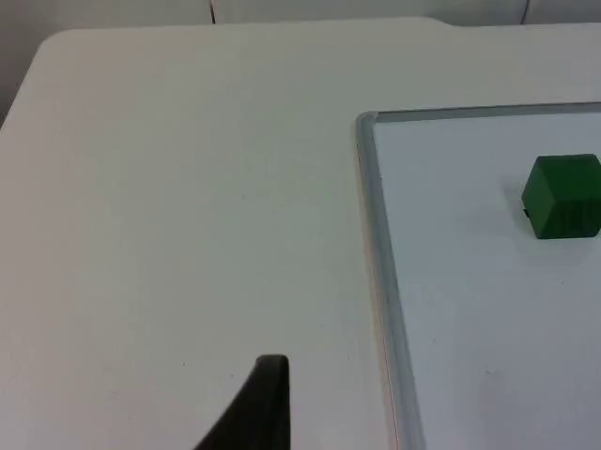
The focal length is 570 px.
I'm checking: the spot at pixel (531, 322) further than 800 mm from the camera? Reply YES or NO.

NO

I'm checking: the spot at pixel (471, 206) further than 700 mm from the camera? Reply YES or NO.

NO

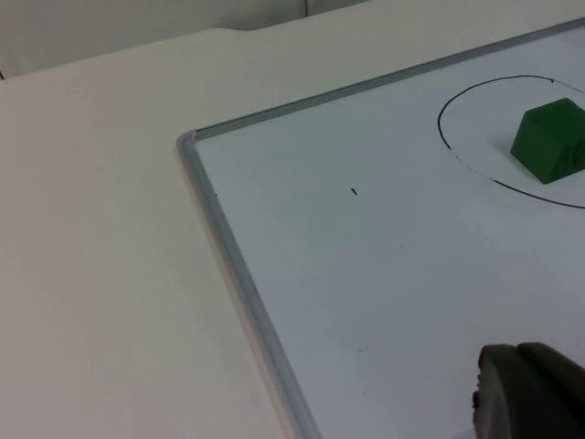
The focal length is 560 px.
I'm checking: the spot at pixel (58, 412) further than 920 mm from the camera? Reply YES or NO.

NO

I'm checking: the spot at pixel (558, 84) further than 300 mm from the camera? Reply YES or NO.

YES

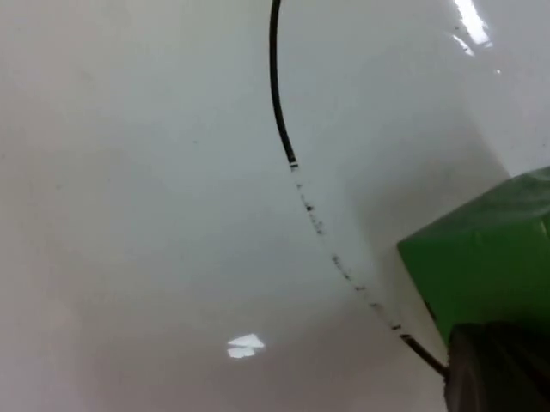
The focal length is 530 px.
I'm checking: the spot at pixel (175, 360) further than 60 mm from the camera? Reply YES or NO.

YES

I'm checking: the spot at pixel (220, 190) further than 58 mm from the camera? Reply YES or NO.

YES

